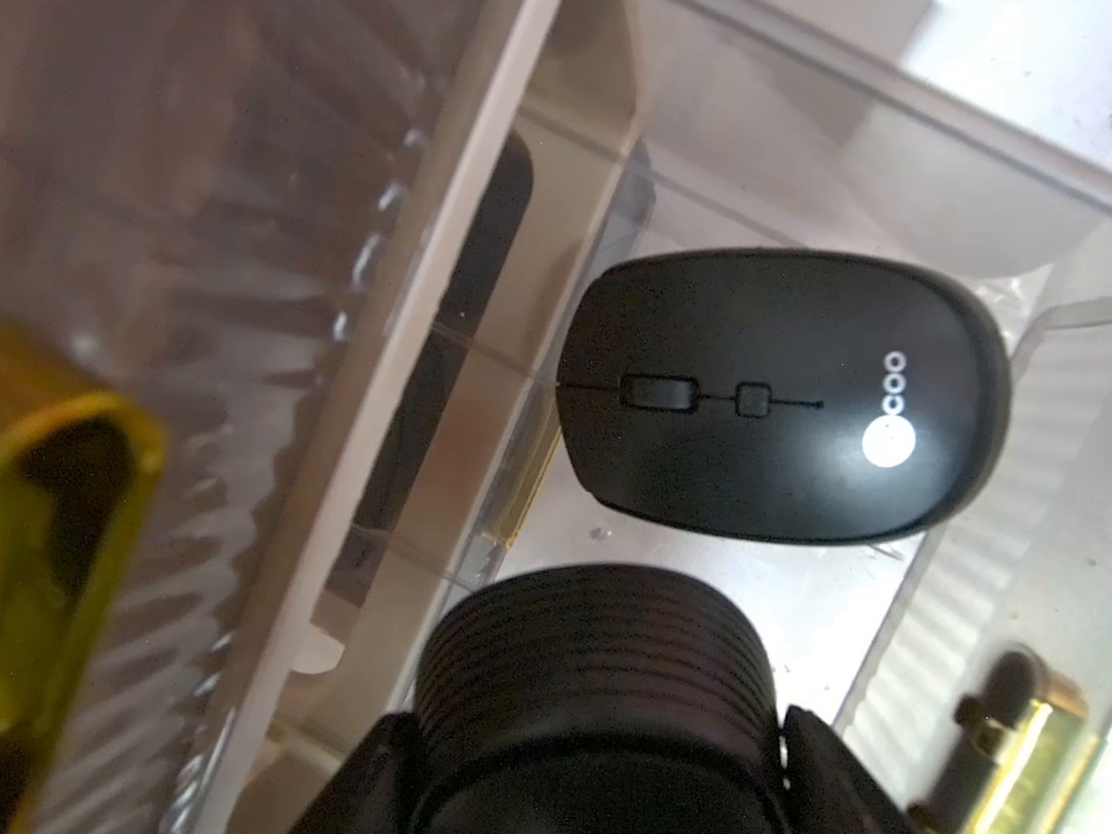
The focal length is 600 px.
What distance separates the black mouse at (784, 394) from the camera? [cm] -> Estimated at 12.3 cm.
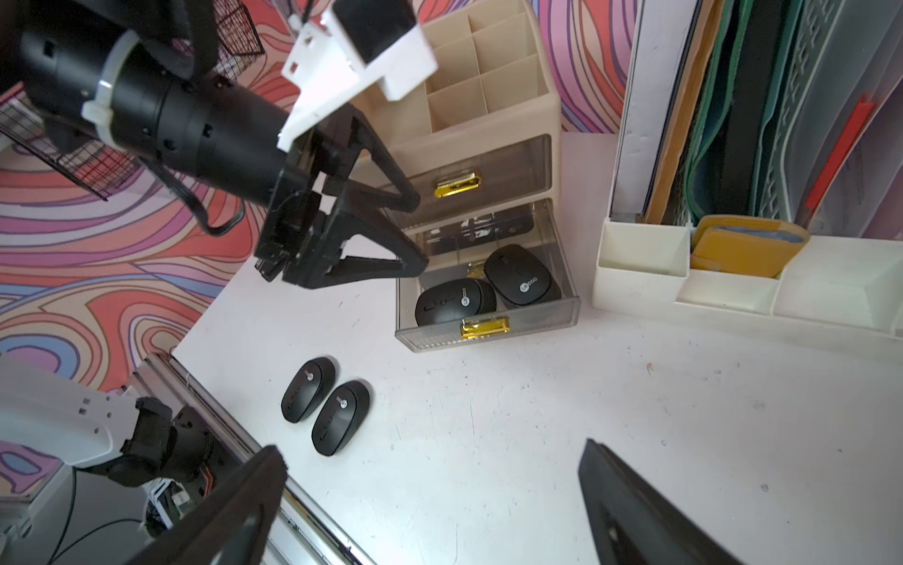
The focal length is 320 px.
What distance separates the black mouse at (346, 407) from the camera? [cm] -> Estimated at 44.4 cm.
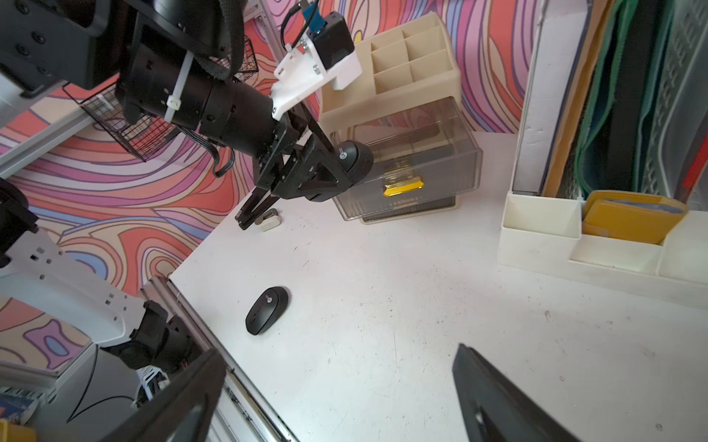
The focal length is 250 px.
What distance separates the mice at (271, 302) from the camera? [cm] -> Estimated at 49.1 cm.
